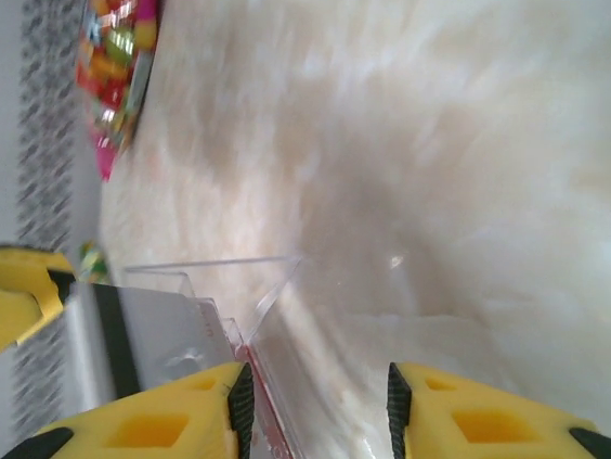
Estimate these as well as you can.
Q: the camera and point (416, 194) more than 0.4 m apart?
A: No
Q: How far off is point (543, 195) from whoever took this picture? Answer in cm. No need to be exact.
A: 14 cm
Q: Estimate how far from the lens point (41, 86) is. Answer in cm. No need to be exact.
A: 62 cm
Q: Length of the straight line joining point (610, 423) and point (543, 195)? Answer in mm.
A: 73 mm
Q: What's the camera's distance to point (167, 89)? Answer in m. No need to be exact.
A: 0.43 m
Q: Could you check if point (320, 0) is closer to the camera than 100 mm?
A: No
